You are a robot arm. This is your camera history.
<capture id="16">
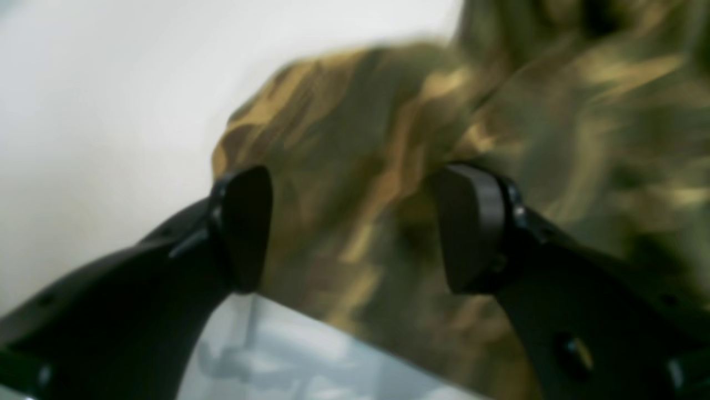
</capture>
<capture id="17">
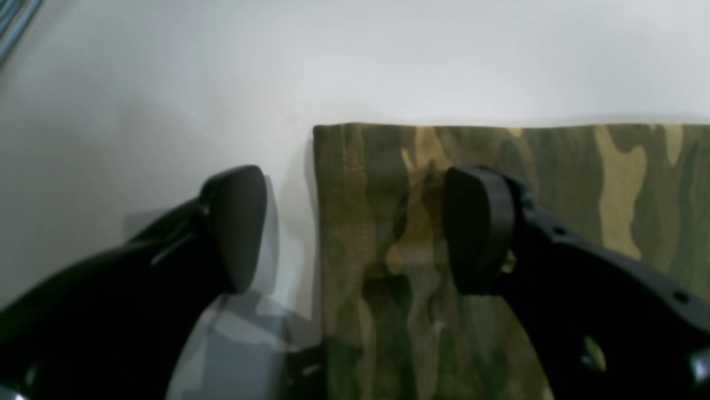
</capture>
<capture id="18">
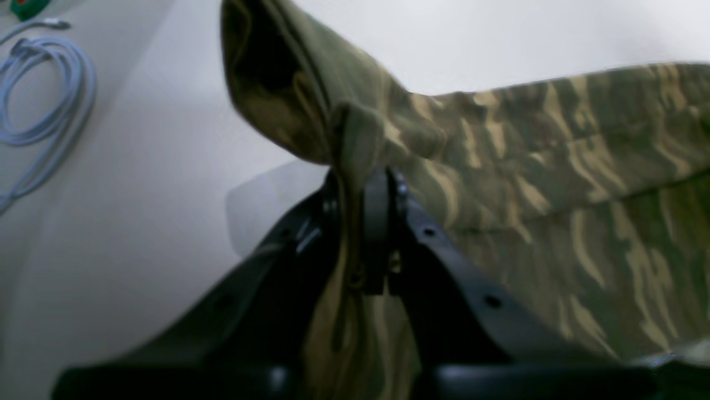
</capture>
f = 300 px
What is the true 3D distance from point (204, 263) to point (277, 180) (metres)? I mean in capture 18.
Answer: Roughly 0.083 meters.
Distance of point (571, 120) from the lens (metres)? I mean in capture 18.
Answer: It's about 0.245 meters away.
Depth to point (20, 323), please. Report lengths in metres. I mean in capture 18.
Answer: The camera is 0.227 meters from point (20, 323).
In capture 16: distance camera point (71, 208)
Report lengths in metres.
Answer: About 0.114 meters.
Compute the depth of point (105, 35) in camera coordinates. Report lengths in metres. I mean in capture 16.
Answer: Depth: 0.119 meters.
